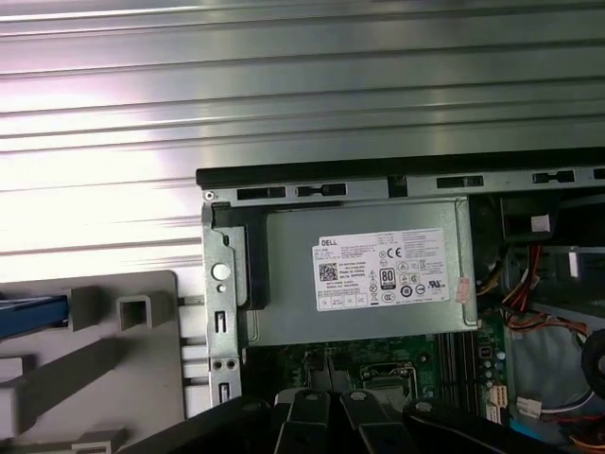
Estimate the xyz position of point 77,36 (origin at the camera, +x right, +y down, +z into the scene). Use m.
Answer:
(-0.231, -0.201, 0.380)

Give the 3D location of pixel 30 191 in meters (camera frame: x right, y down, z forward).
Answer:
(-0.274, -0.040, 0.373)

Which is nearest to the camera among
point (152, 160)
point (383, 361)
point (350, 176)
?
point (350, 176)

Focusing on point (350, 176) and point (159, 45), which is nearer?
point (350, 176)

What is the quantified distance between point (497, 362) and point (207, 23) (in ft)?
1.452

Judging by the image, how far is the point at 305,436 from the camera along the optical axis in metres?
0.088

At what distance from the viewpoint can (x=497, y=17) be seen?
1.266 ft

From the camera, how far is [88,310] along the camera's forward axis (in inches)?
13.62

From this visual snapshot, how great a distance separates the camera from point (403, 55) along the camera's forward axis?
382 millimetres

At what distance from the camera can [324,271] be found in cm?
21.6

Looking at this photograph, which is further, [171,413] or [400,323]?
[171,413]

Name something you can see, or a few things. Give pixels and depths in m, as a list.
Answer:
- grey fixture (156, 398): 0.359 m
- white paper label (388, 270): 0.216 m
- case (378, 174): 0.208 m
- dull grey metal box (285, 274): 0.215 m

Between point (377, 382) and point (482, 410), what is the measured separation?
0.341 feet

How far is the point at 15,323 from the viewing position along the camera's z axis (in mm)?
266

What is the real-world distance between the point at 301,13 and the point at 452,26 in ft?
0.517

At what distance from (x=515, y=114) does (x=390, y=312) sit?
28.9 cm

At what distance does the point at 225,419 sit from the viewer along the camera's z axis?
0.098 meters

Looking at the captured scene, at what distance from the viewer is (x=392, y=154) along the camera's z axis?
0.378m
